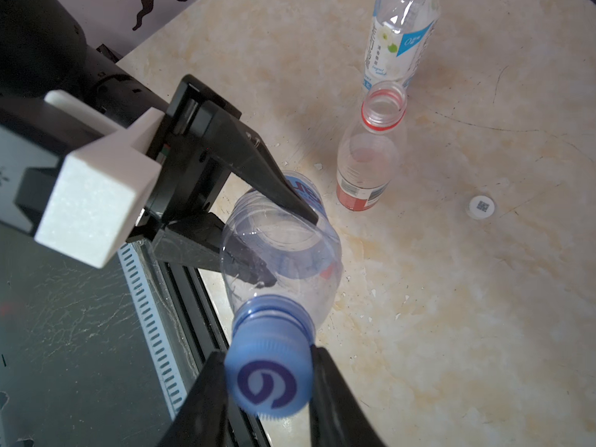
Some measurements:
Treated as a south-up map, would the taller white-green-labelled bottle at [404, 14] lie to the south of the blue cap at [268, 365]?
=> Yes.
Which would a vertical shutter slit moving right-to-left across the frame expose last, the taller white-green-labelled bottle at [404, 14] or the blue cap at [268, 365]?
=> The blue cap.
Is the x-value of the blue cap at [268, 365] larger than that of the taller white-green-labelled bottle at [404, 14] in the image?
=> No.
